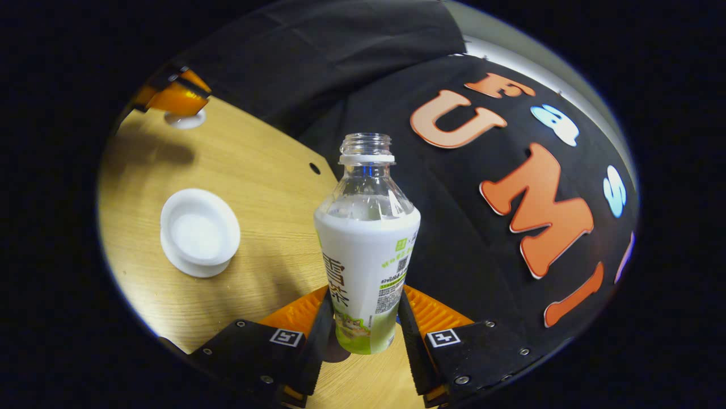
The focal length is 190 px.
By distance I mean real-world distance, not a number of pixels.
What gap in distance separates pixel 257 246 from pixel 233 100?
2.861ft

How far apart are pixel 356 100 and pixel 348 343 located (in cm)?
99.5

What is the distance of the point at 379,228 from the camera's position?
80 millimetres

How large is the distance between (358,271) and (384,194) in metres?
0.047

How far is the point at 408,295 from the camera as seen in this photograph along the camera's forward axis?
12.4 centimetres

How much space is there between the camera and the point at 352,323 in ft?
0.353

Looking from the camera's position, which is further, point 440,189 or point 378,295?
point 440,189

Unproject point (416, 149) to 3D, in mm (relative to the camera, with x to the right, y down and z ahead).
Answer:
(177, -232, 573)

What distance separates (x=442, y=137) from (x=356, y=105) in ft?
1.573

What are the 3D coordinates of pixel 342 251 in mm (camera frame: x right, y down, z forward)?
(-11, 23, 85)

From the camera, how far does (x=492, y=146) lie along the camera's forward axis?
0.440 metres

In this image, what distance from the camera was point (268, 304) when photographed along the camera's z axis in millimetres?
187

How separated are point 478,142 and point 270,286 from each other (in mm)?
677

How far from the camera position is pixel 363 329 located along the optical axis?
10.8 centimetres

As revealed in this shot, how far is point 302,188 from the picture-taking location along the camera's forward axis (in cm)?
48.1

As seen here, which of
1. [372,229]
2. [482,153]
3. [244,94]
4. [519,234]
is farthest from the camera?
[244,94]

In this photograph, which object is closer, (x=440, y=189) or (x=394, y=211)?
(x=394, y=211)

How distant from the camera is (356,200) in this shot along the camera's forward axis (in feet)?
0.292

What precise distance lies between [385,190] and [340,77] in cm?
90.3

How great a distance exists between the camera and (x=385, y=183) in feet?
0.314

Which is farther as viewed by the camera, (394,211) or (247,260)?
(247,260)

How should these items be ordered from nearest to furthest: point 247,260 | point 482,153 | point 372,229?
point 372,229 < point 247,260 < point 482,153

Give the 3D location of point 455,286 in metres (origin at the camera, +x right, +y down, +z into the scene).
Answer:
(0.253, 0.242, 0.417)
